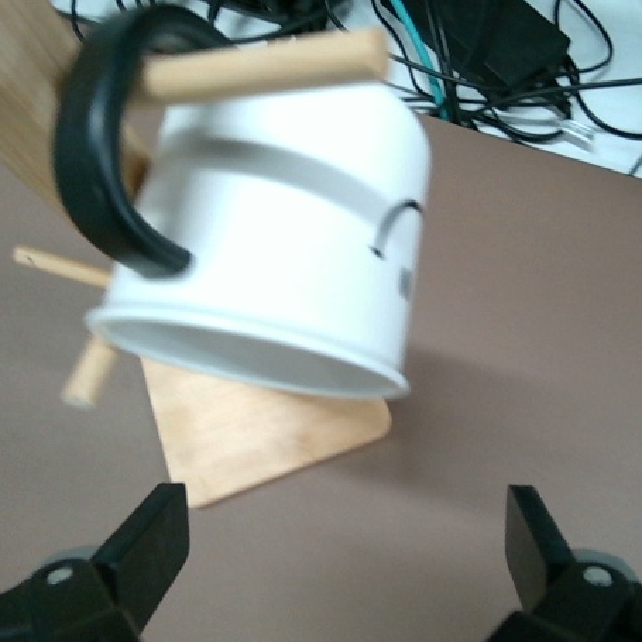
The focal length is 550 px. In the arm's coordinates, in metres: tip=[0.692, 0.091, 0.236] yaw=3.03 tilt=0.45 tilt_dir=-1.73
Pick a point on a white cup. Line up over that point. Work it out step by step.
White cup: pixel (294, 194)
Going straight down, the gripper lands at: (361, 516)
Offset right in the image: about -0.012 m
Offset up in the image: about 0.076 m
Image right, in the arm's axes = (cos(yaw), sin(yaw)) = (cos(3.03), sin(3.03)) = (-0.994, 0.111)
Image up, in the arm's axes = (-sin(yaw), cos(yaw)) = (-0.111, -0.994)
Move = offset right * image right + offset up * image up = -0.012 * (-0.994, 0.111) + 0.076 * (-0.111, -0.994) = (0.003, -0.077) m
Goal = tip + move = (0.692, 0.091) + (0.003, -0.077) = (0.695, 0.014) m
Distance to move = sqrt(0.003^2 + (-0.077)^2) = 0.077 m
Lined up before the move (within 0.02 m)? 0.077 >= 0.02, so no
